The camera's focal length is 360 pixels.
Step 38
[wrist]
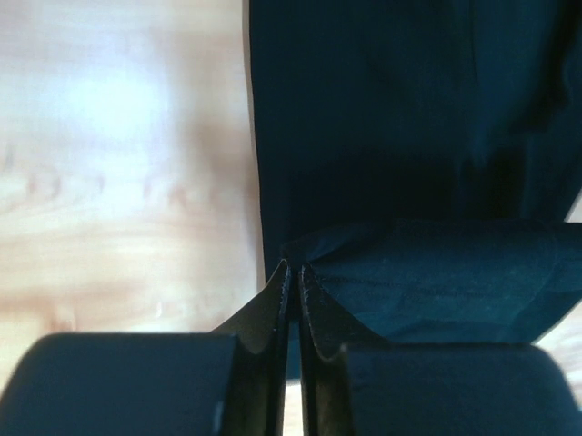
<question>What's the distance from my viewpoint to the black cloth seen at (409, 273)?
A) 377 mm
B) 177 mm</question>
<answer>B</answer>
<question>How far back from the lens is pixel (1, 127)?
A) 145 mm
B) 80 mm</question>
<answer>A</answer>
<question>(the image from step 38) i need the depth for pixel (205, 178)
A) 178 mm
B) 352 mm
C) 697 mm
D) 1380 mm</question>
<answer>A</answer>
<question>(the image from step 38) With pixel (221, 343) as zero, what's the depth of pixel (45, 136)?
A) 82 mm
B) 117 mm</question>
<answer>B</answer>
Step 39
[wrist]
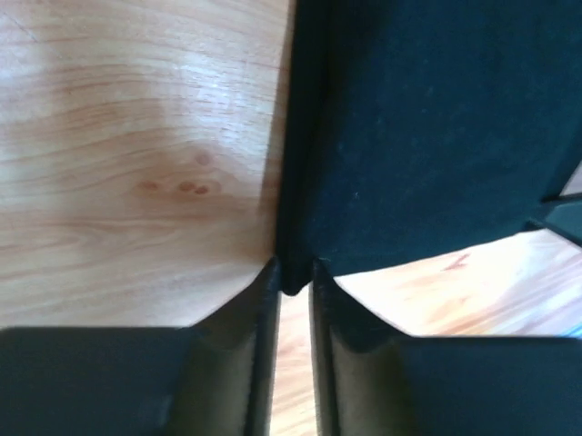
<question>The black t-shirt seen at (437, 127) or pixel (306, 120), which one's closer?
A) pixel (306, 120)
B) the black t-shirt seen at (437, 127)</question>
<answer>A</answer>
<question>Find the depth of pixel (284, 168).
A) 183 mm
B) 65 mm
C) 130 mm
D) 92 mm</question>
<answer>C</answer>
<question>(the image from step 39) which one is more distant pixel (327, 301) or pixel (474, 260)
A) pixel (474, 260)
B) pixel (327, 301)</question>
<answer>A</answer>
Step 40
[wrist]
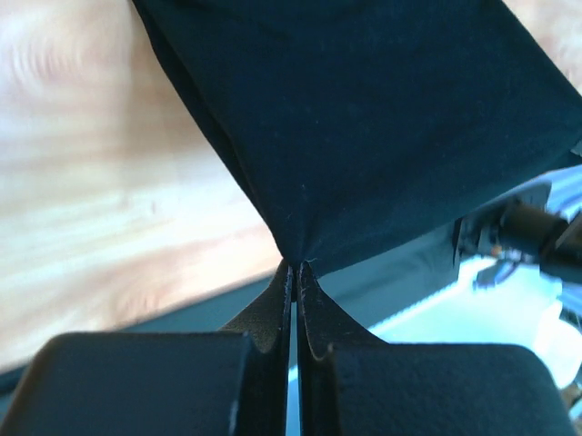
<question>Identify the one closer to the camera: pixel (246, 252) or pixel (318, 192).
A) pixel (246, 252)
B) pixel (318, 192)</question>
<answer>B</answer>
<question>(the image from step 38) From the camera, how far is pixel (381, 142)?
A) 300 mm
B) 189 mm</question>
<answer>B</answer>
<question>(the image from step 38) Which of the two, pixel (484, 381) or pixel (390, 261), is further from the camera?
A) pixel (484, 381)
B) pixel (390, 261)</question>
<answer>B</answer>
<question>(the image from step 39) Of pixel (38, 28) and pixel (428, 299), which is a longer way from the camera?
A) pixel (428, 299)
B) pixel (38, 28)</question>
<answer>A</answer>
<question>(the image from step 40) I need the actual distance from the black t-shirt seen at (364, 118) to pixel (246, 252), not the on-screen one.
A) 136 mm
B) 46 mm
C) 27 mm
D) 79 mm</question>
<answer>A</answer>
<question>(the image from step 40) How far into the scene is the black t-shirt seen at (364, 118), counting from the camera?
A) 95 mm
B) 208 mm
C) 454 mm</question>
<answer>B</answer>
